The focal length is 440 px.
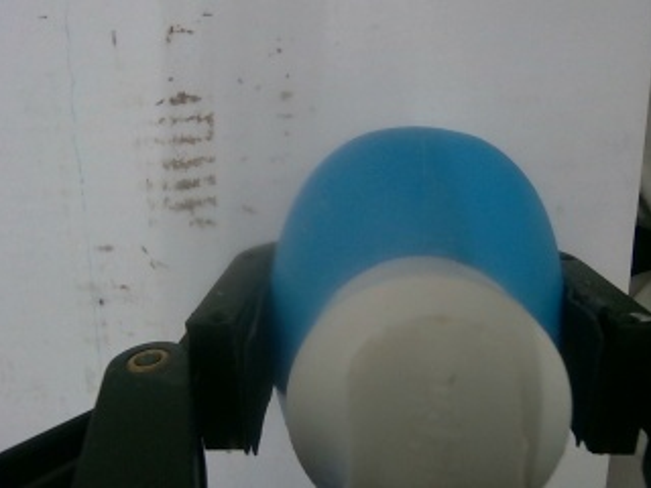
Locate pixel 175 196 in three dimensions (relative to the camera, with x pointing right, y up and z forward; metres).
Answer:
(-0.081, 0.026, 0.248)

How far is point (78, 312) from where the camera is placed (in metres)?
0.267

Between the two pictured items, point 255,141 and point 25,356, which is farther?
point 25,356

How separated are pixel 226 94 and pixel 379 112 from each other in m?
0.081

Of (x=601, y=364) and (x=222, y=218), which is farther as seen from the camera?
(x=222, y=218)

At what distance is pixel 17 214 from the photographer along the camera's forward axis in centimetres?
26.3

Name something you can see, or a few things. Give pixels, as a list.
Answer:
- white cap (430, 391)

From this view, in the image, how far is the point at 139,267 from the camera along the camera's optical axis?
257mm

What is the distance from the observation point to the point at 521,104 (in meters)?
0.216

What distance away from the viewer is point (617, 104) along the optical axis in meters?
0.210

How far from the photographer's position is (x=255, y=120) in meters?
0.236

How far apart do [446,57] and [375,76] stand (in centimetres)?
3.7

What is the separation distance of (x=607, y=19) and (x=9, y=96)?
12.39 inches

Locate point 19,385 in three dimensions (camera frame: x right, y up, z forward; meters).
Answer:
(-0.185, -0.086, 0.280)

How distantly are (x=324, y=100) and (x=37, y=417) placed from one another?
0.845ft

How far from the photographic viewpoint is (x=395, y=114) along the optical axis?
0.226 m

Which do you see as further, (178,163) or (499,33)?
(178,163)

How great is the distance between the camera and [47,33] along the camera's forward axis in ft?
0.801
